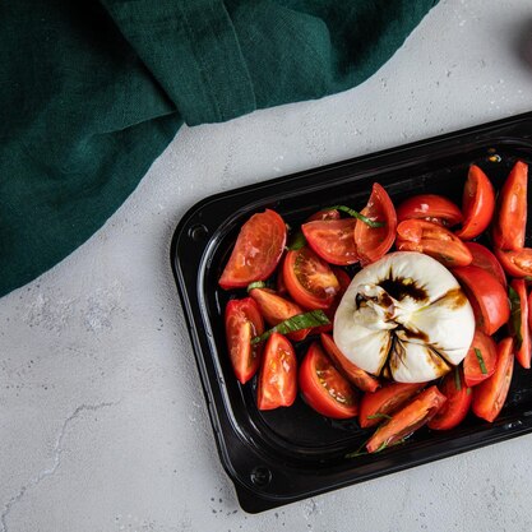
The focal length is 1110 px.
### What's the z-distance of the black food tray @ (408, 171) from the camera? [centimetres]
64.2 cm.

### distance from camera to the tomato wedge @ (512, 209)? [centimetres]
62.7 cm.

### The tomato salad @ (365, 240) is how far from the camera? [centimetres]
62.2 cm.

